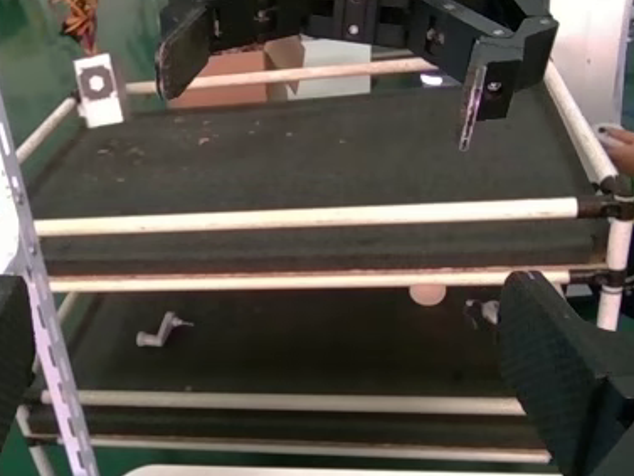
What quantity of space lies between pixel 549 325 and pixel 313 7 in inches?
8.61

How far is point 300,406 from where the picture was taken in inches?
53.72

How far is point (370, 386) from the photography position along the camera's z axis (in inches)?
56.01

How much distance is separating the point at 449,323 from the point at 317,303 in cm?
28.6

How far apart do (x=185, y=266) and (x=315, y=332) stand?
0.42 m

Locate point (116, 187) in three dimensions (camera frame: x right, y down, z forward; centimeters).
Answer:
(-37.8, -9.5, 134.5)

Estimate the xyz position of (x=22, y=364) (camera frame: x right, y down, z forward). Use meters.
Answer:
(-0.061, 0.026, 0.143)

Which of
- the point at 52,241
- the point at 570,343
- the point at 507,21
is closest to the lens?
the point at 570,343

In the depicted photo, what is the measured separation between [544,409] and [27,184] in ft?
4.54

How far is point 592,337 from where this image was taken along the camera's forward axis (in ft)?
0.44

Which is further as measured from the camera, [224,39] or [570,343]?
[224,39]

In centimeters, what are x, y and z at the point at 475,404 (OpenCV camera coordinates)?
(28.8, 31.2, 140.5)

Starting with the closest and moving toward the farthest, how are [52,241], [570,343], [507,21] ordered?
[570,343] → [507,21] → [52,241]

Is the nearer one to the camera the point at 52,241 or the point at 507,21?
the point at 507,21

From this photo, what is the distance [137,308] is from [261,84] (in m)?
0.73

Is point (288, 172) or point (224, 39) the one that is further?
point (288, 172)

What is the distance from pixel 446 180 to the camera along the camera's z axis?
1.30 m

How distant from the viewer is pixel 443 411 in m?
1.40

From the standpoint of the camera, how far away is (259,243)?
1.22 m

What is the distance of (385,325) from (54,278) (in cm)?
70.9

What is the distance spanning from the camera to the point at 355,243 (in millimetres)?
1209

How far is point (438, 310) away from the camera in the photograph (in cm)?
165.9

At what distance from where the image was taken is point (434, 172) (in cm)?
133.7
